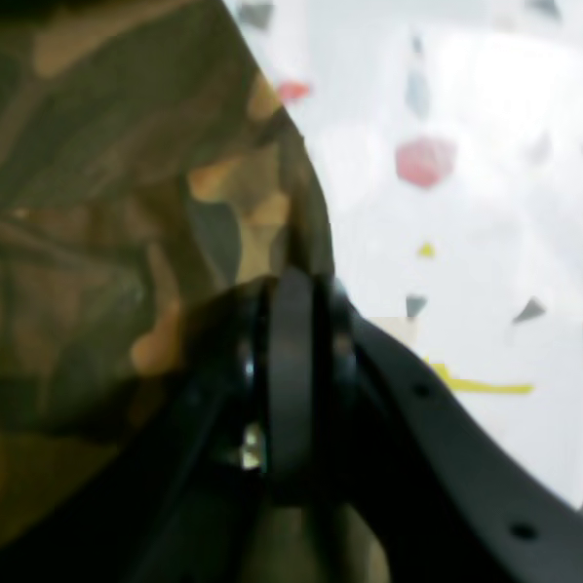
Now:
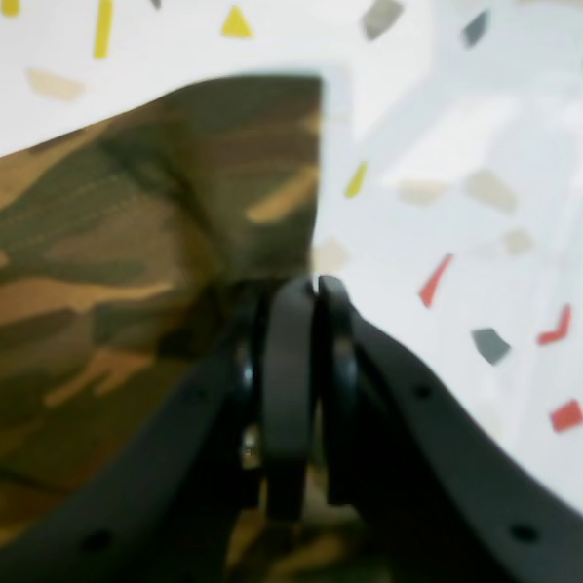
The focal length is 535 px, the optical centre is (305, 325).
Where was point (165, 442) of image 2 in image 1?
on the gripper
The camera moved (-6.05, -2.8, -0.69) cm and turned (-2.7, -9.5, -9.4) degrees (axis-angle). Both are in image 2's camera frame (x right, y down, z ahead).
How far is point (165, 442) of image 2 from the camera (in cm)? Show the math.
In image 1: it moves with the camera, so can't triangulate
Estimated depth ≈ 7.3 cm
